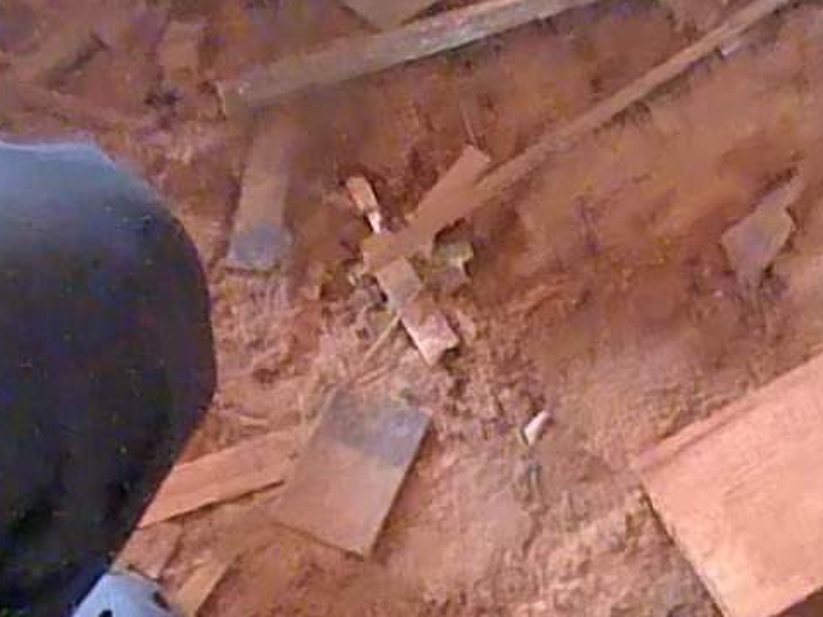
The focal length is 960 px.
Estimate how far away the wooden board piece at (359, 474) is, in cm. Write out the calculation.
Edges: (384, 396), (316, 542)
Physical size ≈ 10.7 cm
Size in pixels = sqrt((384 - 316)^2 + (542 - 396)^2) = 161 px
Distance = focal length * physical size / size in pixels = 960 * 10.7 / 161 = 63.8 cm
